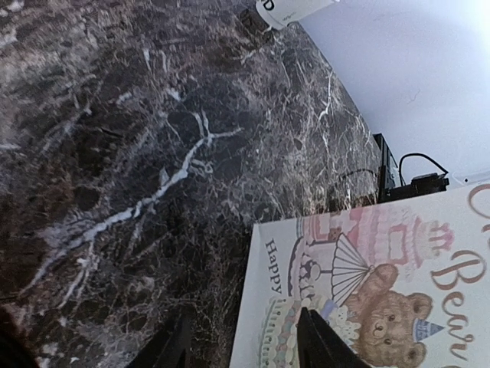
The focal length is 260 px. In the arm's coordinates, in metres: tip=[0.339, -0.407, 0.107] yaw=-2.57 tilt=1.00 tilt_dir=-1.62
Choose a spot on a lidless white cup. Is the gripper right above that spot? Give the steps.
Lidless white cup: at (278, 13)
Where the gripper would land: (152, 301)
Gap right in the image ≈ 0.128 m
Gap up in the image ≈ 0.373 m
Image right, in the arm's axes = (cos(yaw), sin(yaw)) = (cos(-2.57), sin(-2.57)) = (-0.841, -0.541)
Image up, in the arm's axes = (-sin(yaw), cos(yaw)) = (0.541, -0.841)
Move = gap right × image right + gap up × image up = 0.128 × (-0.841, -0.541) + 0.373 × (0.541, -0.841) = (0.094, -0.383) m
New position = tip + move = (0.339, -0.407) + (0.094, -0.383) = (0.433, -0.790) m
Length of the move = √(0.094² + (-0.383)²) = 0.394 m
Lined up (within 0.02 m)? 0.394 ≥ 0.02, so no
